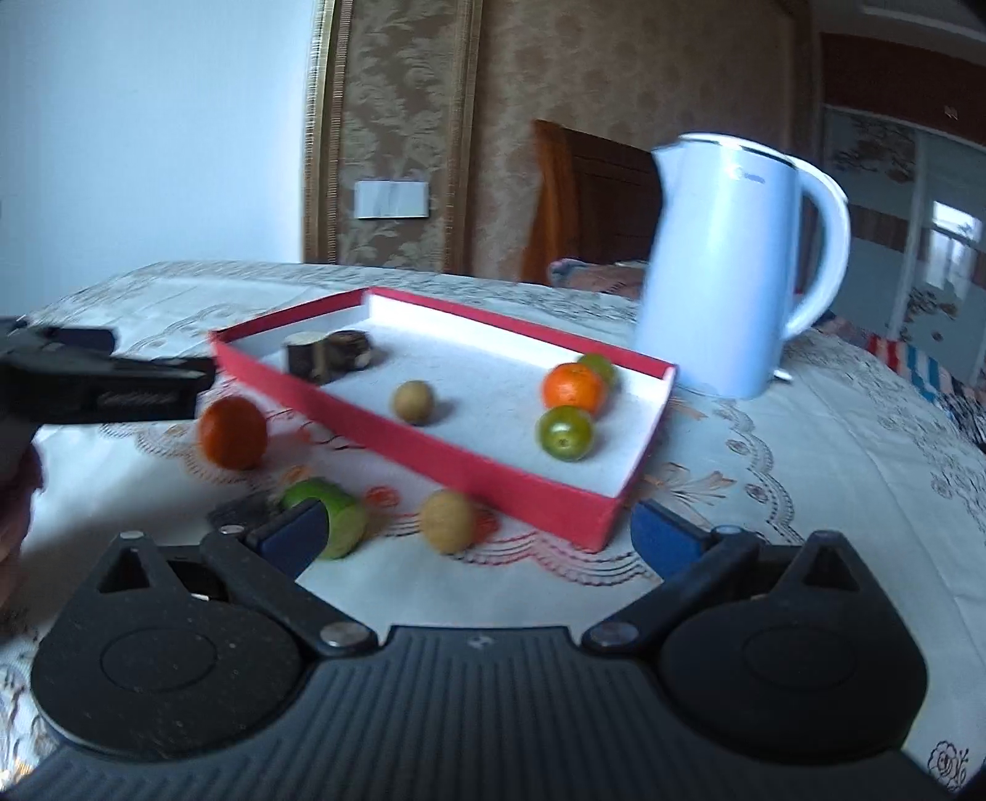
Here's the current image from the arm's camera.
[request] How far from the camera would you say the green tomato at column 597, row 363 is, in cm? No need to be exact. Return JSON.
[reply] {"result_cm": 33}
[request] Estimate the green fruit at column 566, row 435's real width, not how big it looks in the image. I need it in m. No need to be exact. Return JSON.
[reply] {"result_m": 0.03}
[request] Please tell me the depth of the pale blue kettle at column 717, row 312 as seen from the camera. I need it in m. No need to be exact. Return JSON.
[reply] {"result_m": 0.36}
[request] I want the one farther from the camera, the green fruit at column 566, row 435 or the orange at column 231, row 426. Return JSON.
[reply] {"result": "green fruit"}
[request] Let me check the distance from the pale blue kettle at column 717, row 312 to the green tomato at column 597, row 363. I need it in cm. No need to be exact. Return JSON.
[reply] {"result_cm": 14}
